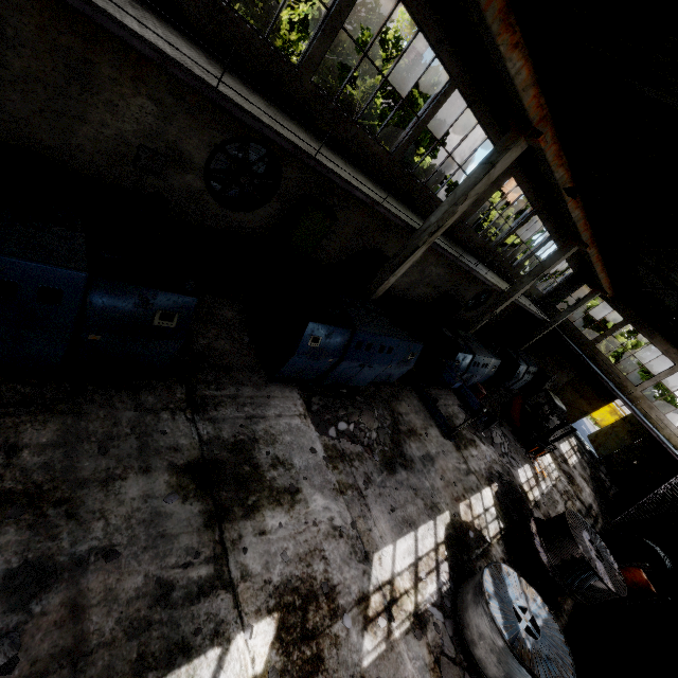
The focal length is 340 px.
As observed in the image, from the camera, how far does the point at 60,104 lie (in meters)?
6.97

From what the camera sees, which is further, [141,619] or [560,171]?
[560,171]

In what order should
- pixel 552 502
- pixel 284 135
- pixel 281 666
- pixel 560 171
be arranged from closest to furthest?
pixel 281 666 < pixel 284 135 < pixel 560 171 < pixel 552 502

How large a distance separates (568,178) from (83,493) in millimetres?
14703

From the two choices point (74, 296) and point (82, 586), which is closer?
point (82, 586)

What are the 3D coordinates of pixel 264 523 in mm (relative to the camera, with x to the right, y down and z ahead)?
(-1247, 3087, 5660)

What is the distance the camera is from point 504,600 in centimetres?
677

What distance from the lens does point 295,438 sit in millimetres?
7320

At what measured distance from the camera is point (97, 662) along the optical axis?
140 inches

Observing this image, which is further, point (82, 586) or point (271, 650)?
point (271, 650)

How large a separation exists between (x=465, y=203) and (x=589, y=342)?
22.2 meters

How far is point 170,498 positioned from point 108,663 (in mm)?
1762

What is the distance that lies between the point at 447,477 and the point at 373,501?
3.64 m

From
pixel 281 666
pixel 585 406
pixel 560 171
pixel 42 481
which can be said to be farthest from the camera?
pixel 585 406

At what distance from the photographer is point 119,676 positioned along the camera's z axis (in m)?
3.59

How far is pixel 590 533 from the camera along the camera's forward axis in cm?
971

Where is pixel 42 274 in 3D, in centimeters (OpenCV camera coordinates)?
(-358, -78, 410)

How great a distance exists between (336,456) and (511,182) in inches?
3581

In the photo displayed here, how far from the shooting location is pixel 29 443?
4.37m

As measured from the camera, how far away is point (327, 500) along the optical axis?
6801mm

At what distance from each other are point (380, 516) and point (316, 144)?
9104mm

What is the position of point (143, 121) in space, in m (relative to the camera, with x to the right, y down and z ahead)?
(-4.47, -4.98, 7.76)

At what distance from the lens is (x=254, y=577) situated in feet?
16.5
